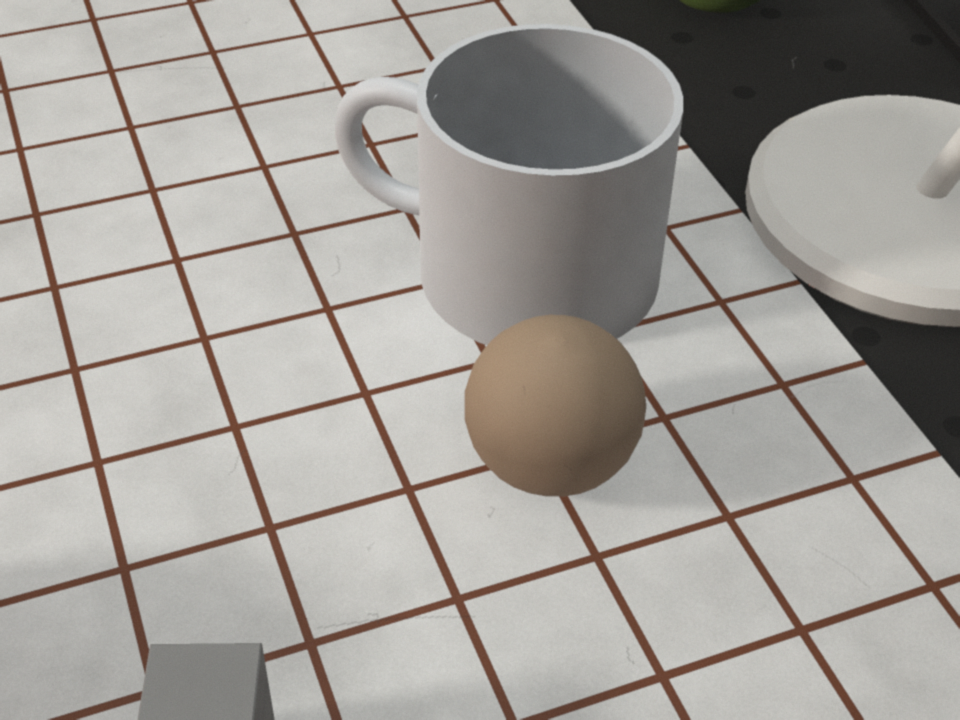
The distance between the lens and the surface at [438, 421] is 18.5 inches.
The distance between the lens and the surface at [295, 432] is 18.4 inches.
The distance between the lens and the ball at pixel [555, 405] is 16.1 inches.
